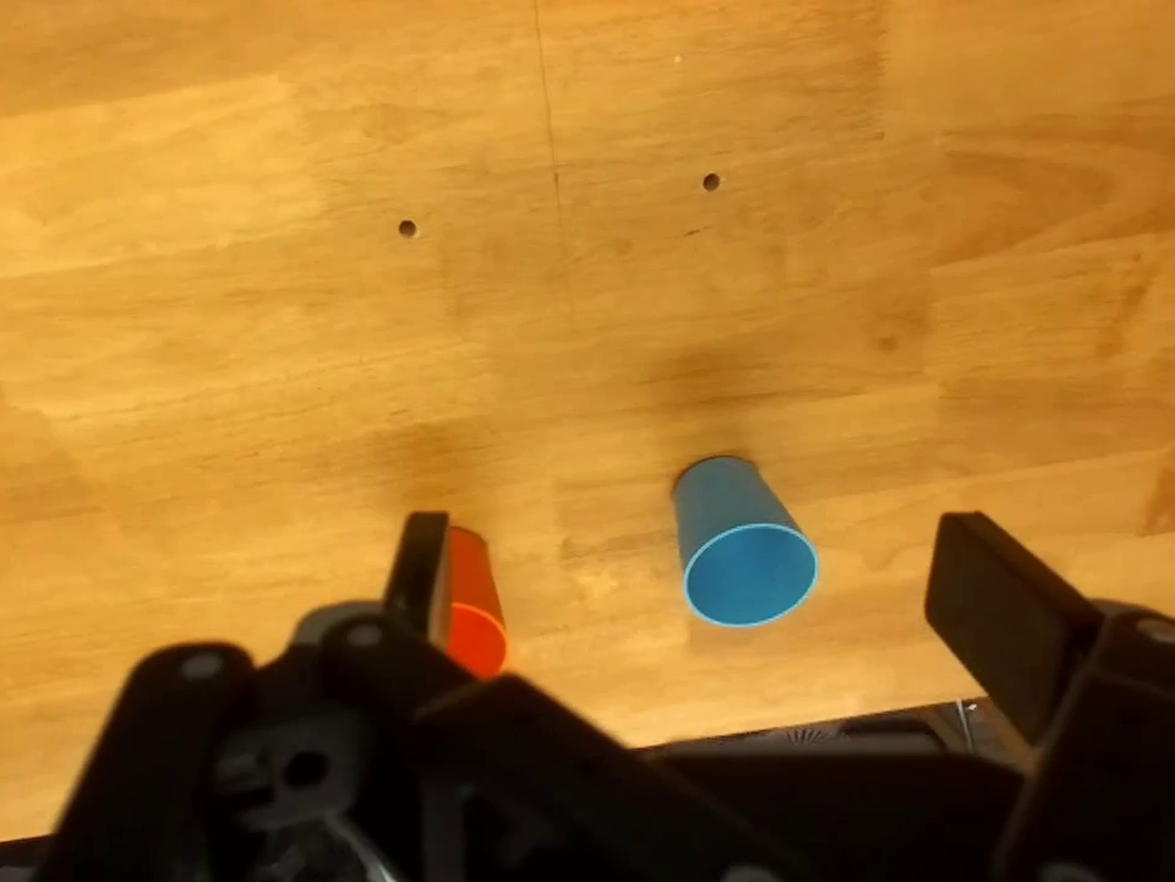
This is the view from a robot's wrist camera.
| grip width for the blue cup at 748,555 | 8 centimetres. |
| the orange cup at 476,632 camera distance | 57 centimetres. |
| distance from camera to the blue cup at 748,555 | 57 centimetres. |
